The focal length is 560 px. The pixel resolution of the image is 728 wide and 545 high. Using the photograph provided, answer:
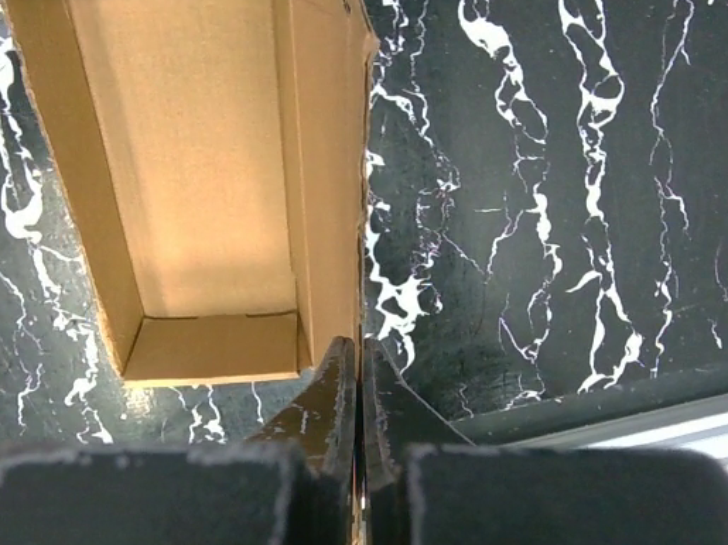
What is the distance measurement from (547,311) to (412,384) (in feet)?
0.323

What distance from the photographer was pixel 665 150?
0.329 meters

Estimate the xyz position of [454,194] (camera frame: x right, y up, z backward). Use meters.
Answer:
(0.052, 0.045, -0.320)

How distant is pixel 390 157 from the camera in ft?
1.012

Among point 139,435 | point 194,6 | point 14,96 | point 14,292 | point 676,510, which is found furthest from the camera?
point 139,435

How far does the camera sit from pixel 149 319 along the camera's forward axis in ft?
1.022

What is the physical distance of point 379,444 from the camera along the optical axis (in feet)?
0.260

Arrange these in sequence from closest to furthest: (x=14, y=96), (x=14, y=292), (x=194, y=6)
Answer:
(x=194, y=6) → (x=14, y=96) → (x=14, y=292)

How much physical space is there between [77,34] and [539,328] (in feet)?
0.974

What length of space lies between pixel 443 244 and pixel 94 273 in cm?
18.7

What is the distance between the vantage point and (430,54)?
295mm

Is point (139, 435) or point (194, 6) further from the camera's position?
point (139, 435)

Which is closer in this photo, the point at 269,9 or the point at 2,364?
the point at 269,9

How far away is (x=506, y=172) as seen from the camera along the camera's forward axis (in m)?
0.320

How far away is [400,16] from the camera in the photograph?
28.7cm

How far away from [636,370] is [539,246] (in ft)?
0.399

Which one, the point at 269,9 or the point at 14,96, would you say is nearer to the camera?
the point at 269,9

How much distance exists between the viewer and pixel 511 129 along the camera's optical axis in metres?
0.312

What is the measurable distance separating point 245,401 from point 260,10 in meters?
0.220

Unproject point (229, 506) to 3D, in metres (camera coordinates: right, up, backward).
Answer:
(-0.008, -0.014, -0.032)

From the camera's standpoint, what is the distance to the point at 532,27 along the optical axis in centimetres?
29.7

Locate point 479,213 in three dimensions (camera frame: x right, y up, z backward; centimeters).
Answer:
(6.8, 3.4, -32.5)

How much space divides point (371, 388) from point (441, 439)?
0.025m
